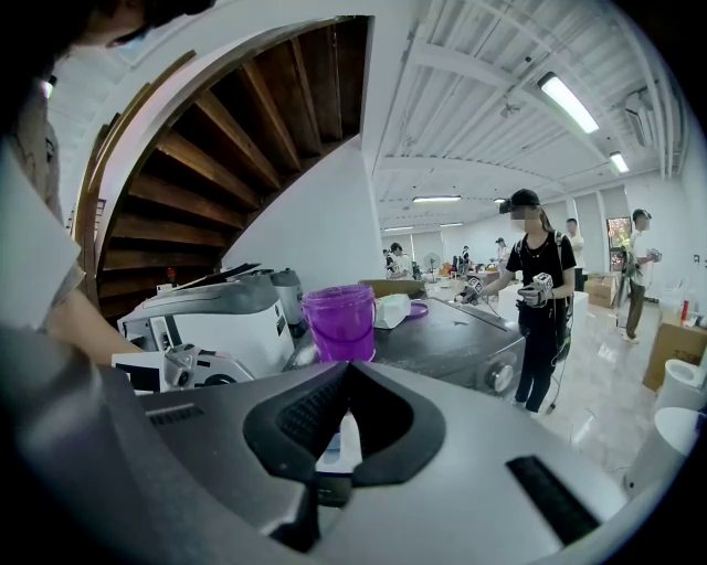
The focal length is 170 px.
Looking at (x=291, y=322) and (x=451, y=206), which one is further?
(x=451, y=206)

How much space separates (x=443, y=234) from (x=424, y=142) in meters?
3.04

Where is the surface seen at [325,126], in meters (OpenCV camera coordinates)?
(-0.272, -1.438, 1.221)

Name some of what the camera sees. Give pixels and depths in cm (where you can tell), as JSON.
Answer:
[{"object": "person", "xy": [536, 298]}, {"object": "bucket", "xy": [339, 321], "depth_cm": 31.6}]

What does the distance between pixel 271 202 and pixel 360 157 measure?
1.07 metres

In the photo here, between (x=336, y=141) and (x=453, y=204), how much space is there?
3.90 meters

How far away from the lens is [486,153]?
188.0 centimetres

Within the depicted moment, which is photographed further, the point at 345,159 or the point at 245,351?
the point at 345,159

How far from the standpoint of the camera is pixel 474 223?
3934 millimetres

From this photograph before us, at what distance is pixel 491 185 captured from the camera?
2967 millimetres

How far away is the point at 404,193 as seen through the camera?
11.338ft

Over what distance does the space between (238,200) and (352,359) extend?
5.269 ft

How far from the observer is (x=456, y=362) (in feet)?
0.94

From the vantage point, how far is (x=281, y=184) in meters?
1.48

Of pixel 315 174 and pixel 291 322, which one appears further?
pixel 315 174

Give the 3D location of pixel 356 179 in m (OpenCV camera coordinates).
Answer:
(0.020, -1.064, 1.610)

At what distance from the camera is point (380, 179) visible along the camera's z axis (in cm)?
279.2

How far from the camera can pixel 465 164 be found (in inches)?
87.61
